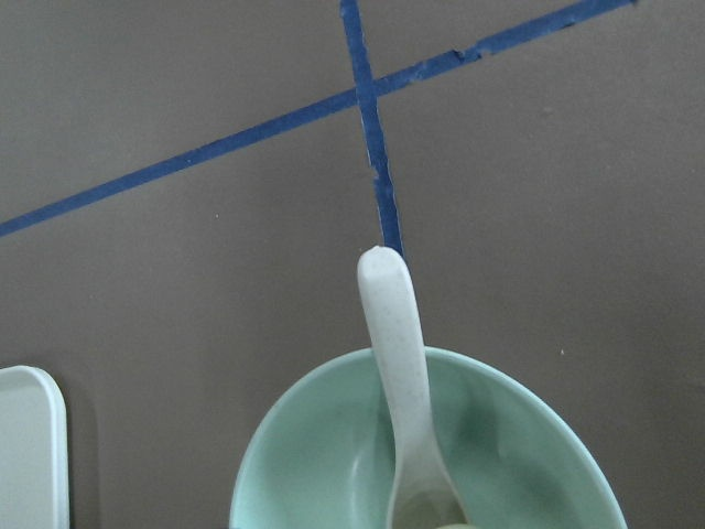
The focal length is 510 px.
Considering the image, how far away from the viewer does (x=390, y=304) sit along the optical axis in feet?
0.777

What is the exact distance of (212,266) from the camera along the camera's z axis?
283mm

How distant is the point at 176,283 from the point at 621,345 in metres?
0.226

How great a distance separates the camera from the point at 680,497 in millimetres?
187

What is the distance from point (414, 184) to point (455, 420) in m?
0.109

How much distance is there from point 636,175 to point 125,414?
28.7 cm

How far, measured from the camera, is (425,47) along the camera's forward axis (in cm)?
25.2

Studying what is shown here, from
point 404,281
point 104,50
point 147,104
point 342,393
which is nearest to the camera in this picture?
point 342,393

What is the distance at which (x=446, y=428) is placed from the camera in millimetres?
204

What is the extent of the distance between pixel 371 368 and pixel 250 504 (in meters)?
0.069

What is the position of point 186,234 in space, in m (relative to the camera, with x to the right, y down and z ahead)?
(-0.096, -0.016, 0.293)

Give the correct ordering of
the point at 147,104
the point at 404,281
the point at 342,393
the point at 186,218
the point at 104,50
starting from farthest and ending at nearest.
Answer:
the point at 104,50 → the point at 147,104 → the point at 186,218 → the point at 404,281 → the point at 342,393

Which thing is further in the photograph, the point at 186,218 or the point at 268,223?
the point at 186,218

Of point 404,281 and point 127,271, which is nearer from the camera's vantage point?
point 404,281

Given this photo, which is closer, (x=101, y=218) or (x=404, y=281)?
(x=404, y=281)

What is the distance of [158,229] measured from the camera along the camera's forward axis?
0.989 feet

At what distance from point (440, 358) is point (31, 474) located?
278mm

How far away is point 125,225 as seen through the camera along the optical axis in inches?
12.28

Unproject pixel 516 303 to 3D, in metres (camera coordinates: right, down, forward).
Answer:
(0.070, 0.018, 0.219)

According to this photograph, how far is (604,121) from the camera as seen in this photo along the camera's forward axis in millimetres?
216

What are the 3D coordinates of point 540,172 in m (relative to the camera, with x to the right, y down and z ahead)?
(0.082, -0.040, 0.223)

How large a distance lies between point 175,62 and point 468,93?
0.611 feet

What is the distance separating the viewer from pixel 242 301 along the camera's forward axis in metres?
0.272
